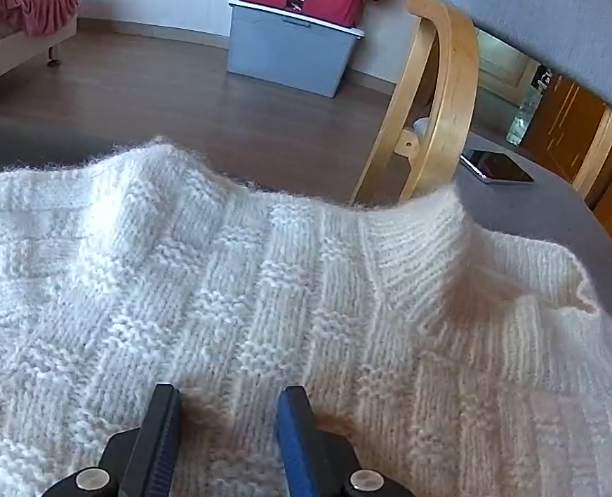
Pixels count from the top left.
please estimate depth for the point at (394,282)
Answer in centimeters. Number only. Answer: 16.3
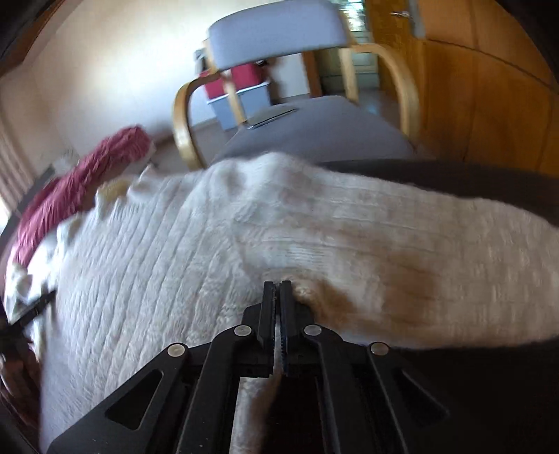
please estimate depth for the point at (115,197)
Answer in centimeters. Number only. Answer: 25.9
